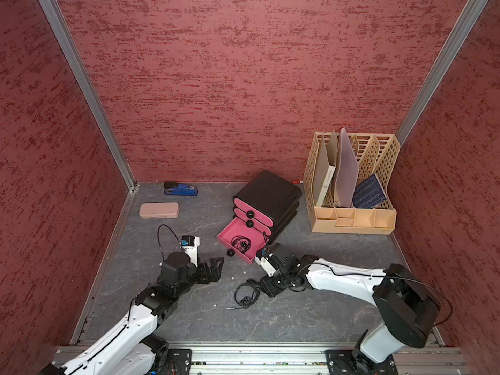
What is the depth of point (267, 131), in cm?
104.4
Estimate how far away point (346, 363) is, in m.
0.750
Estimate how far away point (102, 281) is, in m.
0.944
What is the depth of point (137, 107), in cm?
96.8
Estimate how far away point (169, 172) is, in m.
1.229
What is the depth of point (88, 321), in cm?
85.1
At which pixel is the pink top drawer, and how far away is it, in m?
(261, 217), 0.901 m
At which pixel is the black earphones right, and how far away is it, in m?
(246, 302), 0.868 m
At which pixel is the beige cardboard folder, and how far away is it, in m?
(325, 174), 0.901 m
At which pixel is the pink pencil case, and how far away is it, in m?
(148, 210), 1.108 m
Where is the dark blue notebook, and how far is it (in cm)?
(370, 192), 103.4 cm
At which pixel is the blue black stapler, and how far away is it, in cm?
(171, 187), 117.1 cm
